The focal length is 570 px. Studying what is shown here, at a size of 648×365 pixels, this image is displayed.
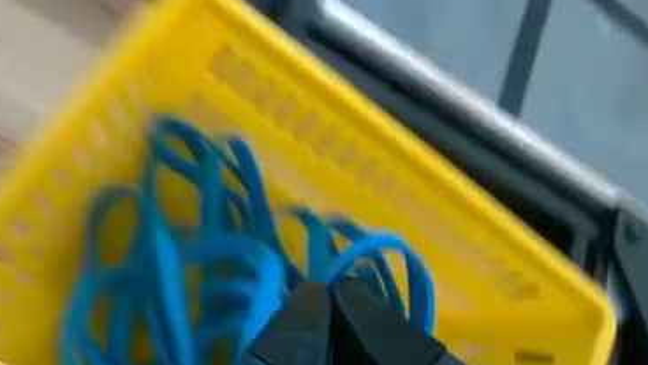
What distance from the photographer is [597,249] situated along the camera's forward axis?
22.4 cm

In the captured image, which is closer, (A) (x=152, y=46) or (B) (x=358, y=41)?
(A) (x=152, y=46)

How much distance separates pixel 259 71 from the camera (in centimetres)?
15.1

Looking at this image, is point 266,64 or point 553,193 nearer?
point 266,64

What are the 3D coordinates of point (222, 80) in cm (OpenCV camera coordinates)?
(-2.8, -2.8, 15.8)

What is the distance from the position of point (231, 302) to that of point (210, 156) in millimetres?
46

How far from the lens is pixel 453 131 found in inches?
8.46

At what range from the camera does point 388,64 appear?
208mm

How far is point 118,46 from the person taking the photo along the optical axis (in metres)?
0.126

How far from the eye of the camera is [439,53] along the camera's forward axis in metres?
1.428

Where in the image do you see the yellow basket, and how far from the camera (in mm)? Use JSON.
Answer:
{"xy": [446, 214], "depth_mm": 167}

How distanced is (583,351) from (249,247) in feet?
0.332

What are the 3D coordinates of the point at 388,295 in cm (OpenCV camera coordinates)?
(1.9, 3.4, 17.4)

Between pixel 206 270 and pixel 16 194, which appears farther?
pixel 206 270

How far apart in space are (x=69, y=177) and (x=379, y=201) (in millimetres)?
88

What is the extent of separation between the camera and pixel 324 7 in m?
0.189

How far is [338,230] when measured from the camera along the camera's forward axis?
179 mm

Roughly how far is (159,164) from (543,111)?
1.502 meters
